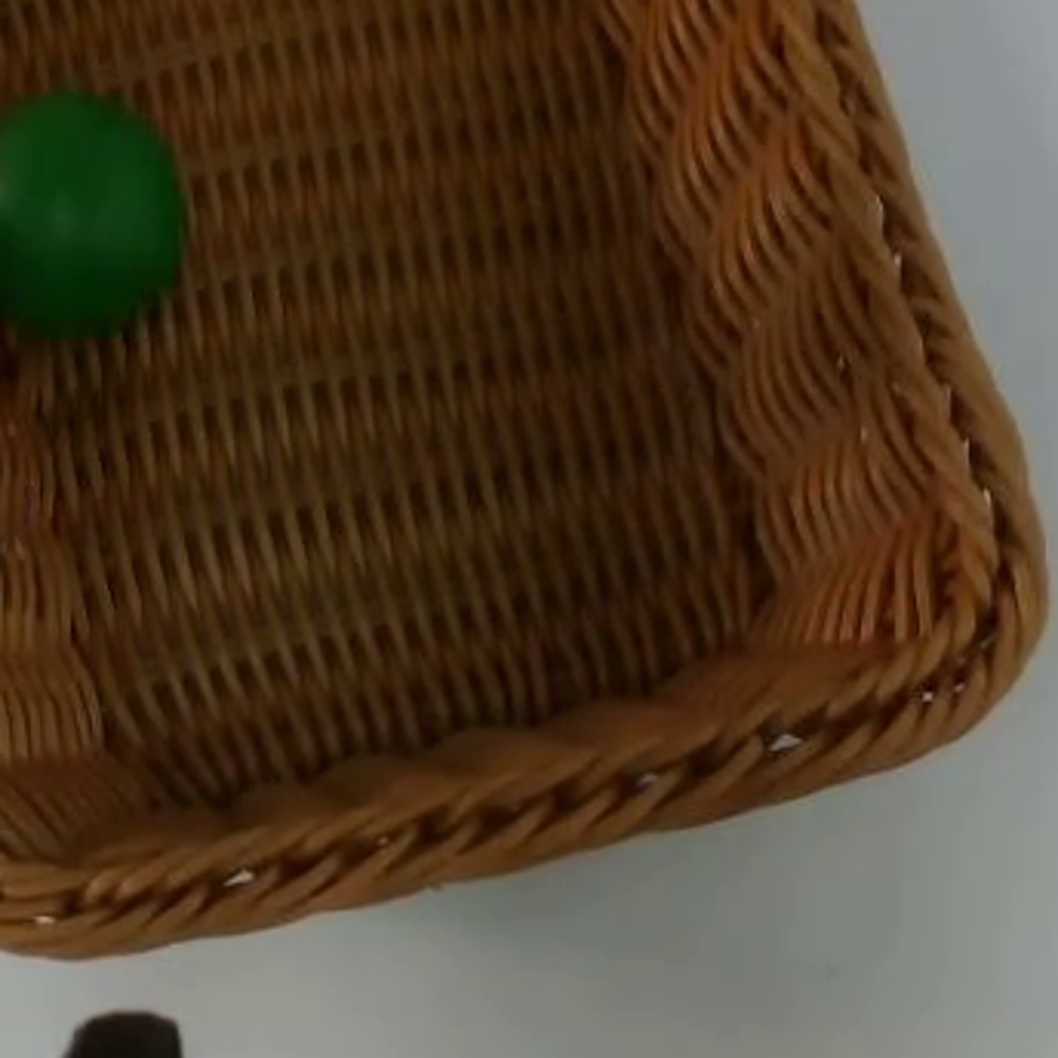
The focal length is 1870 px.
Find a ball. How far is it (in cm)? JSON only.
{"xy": [75, 207], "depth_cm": 34.1}
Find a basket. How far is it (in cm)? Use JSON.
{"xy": [459, 788], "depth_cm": 29.2}
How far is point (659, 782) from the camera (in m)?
0.29
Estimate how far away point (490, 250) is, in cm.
37.3
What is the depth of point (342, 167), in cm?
37.9
